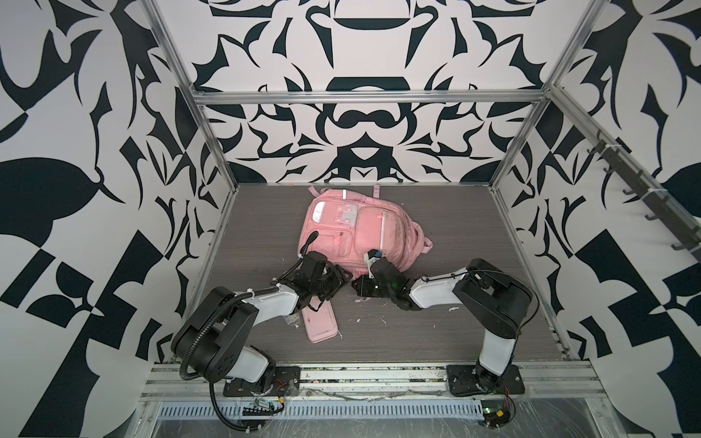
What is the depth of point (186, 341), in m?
0.443
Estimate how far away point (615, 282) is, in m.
0.721
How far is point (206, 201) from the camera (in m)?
1.084
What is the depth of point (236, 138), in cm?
109.5
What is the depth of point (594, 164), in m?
0.785
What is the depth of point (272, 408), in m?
0.716
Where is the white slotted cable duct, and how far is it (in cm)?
(427, 409), 71.8 cm
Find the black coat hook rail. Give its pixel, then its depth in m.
(661, 207), 0.560 m
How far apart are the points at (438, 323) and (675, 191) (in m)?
0.633
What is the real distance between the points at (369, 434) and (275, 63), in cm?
108.0
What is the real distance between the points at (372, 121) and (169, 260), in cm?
84.1
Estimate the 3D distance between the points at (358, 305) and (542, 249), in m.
0.677
